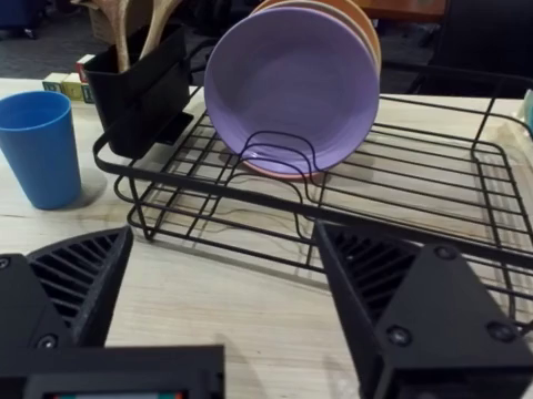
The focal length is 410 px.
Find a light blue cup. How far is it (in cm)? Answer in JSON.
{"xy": [29, 118], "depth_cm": 41.4}
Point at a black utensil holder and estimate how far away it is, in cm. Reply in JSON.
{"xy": [140, 94], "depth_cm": 40.7}
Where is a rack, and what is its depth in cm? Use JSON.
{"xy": [421, 175], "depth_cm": 47.0}
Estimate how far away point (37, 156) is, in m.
0.370
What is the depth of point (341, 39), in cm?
36.7
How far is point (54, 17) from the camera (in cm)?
366.9
